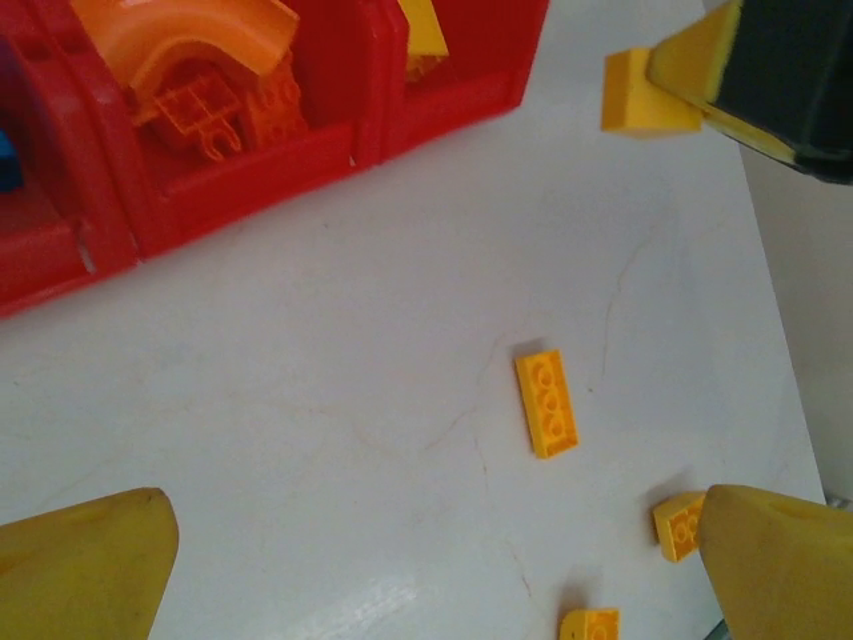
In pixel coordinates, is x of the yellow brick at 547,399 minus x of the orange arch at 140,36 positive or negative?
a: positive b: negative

a

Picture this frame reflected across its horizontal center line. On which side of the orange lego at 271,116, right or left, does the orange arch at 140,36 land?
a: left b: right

a

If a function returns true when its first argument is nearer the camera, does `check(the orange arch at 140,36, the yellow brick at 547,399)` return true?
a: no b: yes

b

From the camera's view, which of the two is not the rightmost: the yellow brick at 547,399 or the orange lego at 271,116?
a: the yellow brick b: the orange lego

b

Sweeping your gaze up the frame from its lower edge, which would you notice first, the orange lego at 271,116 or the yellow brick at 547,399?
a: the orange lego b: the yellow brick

b

